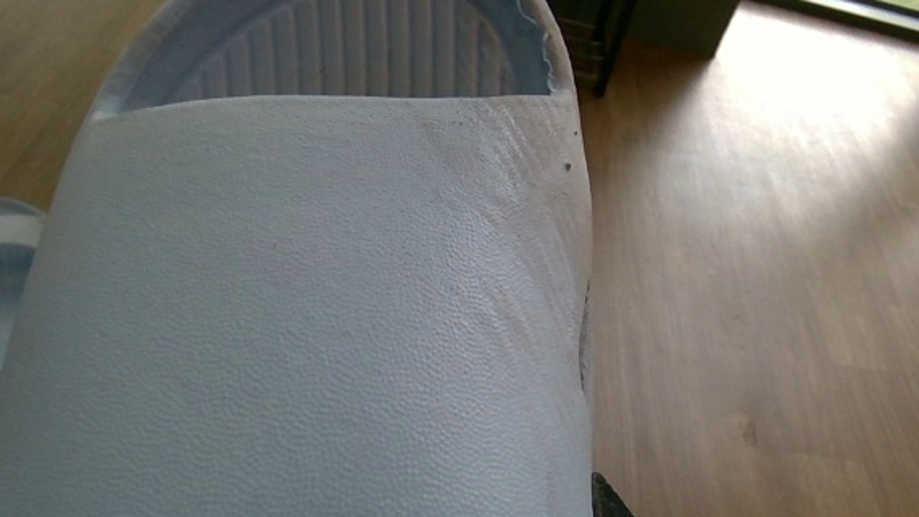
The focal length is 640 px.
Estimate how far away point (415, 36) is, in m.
0.10
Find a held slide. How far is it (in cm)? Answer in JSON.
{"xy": [324, 359], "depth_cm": 6.5}
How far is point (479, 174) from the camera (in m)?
0.08
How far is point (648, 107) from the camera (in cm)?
109.7
